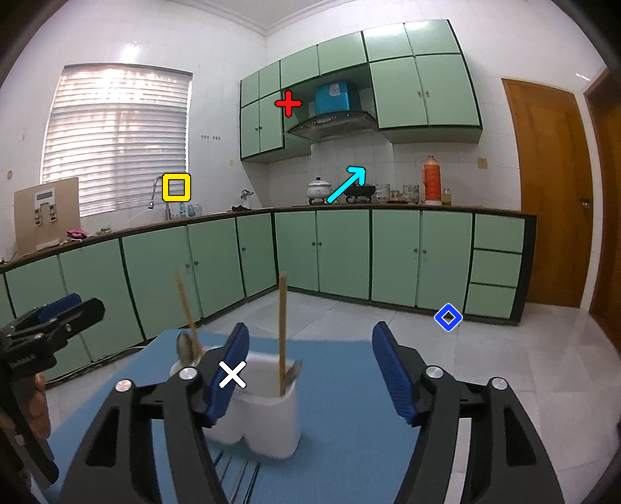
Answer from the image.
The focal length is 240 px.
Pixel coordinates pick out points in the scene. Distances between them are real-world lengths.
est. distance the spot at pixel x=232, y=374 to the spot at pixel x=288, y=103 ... 8 feet.
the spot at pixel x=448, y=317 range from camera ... 5 feet.
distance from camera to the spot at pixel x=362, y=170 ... 7 feet.
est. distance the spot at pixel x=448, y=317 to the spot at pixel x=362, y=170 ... 5 feet.
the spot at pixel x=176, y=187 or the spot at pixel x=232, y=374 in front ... The spot at pixel x=232, y=374.
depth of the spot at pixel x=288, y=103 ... 7 feet.
